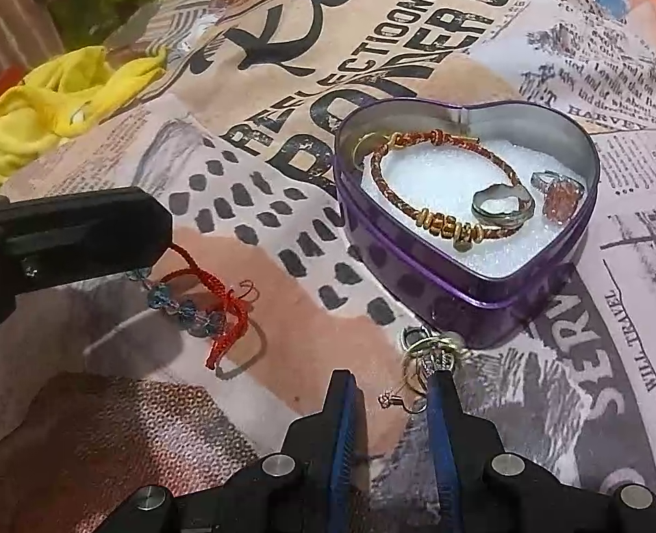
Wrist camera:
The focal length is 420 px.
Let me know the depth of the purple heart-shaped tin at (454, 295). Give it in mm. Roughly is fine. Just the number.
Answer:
113
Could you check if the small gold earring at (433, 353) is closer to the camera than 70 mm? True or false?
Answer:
False.
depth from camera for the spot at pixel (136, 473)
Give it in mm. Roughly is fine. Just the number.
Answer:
96
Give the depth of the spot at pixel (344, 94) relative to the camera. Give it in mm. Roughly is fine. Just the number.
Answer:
195
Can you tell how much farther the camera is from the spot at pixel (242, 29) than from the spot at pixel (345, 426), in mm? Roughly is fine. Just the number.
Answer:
156
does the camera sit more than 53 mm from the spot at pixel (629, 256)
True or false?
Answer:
True.
